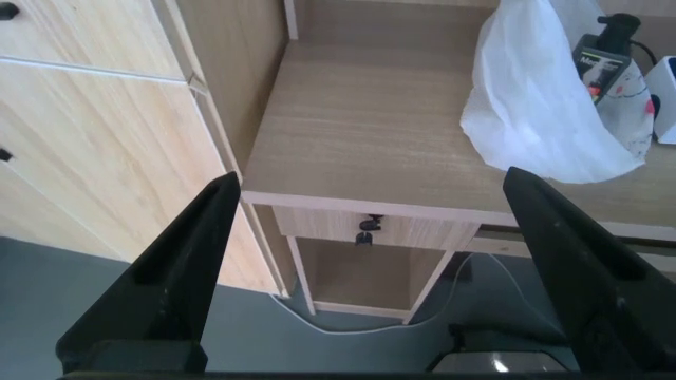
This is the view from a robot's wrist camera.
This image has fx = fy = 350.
1. Is the spot at (578, 265) at a shallower depth than the spot at (254, 213)?
Yes
2. Is the spot at (44, 292) at a shallower depth than the spot at (228, 133)?
No
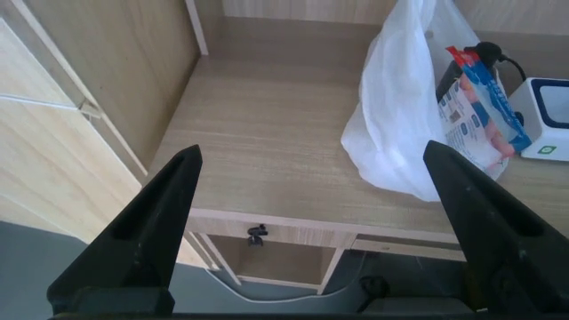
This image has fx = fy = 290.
3. Is the spot at (451, 250) at a shallower depth than the spot at (524, 266)?
No
4. Is the spot at (382, 92) at a shallower depth than the spot at (211, 30)?
Yes
